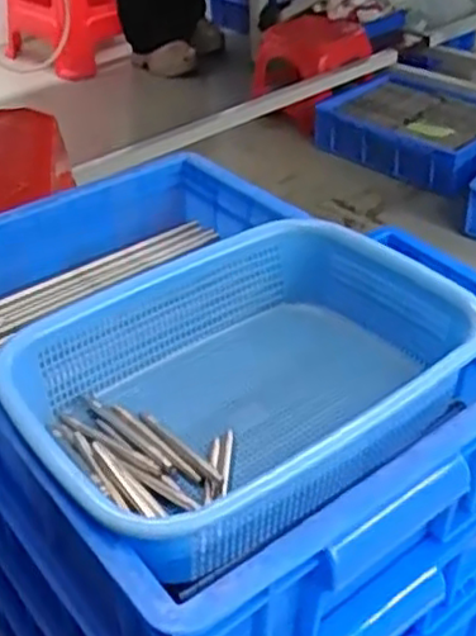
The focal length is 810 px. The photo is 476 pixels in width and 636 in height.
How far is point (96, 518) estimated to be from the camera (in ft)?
1.324

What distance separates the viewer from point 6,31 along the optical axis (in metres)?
2.316

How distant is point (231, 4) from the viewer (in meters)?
2.773

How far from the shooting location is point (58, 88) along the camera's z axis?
232.8 cm

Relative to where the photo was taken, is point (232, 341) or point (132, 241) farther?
point (132, 241)

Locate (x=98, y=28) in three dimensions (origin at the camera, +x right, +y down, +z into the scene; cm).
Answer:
(-41.2, -85.4, 232.6)

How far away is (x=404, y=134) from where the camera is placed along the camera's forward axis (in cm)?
183.8

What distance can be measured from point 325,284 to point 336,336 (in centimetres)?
4.1

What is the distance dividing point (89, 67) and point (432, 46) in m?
1.035

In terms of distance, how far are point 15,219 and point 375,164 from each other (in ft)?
4.368

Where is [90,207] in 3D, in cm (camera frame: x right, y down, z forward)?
(-13.0, -9.8, 70.6)

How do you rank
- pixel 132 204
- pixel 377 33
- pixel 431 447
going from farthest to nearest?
1. pixel 377 33
2. pixel 132 204
3. pixel 431 447

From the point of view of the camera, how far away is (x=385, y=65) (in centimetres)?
208.5

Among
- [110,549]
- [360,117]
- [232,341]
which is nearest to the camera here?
[110,549]

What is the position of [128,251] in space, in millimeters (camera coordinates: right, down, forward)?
(-98, -60, 721)

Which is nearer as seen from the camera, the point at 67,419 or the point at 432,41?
the point at 67,419

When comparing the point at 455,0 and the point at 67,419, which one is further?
the point at 455,0

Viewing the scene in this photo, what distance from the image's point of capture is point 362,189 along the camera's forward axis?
1.806m

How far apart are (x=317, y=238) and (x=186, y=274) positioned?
0.104 metres

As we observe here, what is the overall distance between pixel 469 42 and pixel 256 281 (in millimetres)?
2027

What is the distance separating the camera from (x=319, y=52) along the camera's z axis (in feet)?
7.004

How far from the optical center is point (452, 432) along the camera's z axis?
474 millimetres

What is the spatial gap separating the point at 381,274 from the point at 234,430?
0.159m
